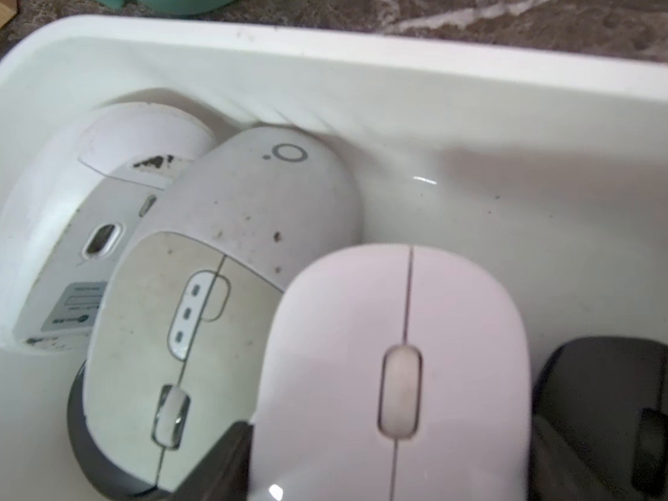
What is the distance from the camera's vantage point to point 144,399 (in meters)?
0.118

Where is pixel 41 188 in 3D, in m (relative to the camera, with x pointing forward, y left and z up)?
(0.132, 0.087, 0.018)

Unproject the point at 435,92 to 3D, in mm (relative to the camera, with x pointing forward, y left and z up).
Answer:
(82, -22, 32)

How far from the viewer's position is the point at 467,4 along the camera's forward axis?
0.440 feet

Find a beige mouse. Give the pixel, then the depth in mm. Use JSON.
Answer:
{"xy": [210, 304], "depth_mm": 112}

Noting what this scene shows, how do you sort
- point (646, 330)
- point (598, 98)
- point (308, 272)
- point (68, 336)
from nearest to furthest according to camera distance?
1. point (598, 98)
2. point (308, 272)
3. point (646, 330)
4. point (68, 336)

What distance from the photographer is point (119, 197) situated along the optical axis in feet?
0.448

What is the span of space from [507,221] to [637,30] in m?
0.069

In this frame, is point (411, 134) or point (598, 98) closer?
point (598, 98)

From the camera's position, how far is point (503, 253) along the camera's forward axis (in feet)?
0.420

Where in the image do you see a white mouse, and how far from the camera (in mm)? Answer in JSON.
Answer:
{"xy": [396, 353], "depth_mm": 83}

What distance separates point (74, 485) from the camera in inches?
6.63

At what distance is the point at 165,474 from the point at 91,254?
69 mm

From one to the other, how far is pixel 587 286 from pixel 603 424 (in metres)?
0.038

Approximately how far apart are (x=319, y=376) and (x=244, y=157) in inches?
2.64

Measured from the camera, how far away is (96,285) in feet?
0.496

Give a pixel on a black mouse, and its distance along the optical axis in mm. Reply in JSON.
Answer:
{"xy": [662, 428], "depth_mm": 91}

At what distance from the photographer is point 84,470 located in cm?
16.2

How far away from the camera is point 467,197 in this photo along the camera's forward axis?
133mm

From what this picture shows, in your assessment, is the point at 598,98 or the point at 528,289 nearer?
the point at 598,98

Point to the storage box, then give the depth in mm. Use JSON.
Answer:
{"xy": [434, 60], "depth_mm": 74}
